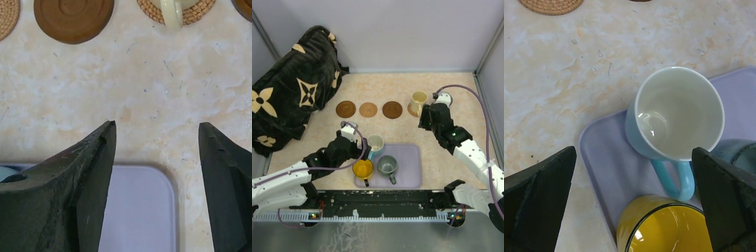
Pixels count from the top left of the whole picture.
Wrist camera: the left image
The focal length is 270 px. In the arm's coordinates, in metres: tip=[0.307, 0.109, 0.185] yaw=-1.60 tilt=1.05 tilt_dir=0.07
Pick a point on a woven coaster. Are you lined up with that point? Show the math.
Woven coaster: at (204, 0)
Going straight down, the gripper lands at: (184, 132)
Error right in the picture: about 0.026 m
Error up in the picture: about 0.158 m
Picture right, in the arm's axes = (cos(yaw), sin(yaw)) = (cos(-1.60), sin(-1.60)) = (-0.029, -1.000)
Picture up, in the arm's axes = (-sin(yaw), cos(yaw)) = (1.000, -0.029)
Move = error right * picture right + error up * picture up = 0.026 * (-0.029, -1.000) + 0.158 * (1.000, -0.029) = (0.157, -0.031) m
Target = tip + move = (0.307, 0.109) + (0.157, -0.031) = (0.464, 0.078) m
Distance to move = sqrt(0.157^2 + (-0.031)^2) = 0.160 m
Lined up (within 0.02 m)? 0.160 >= 0.02, so no
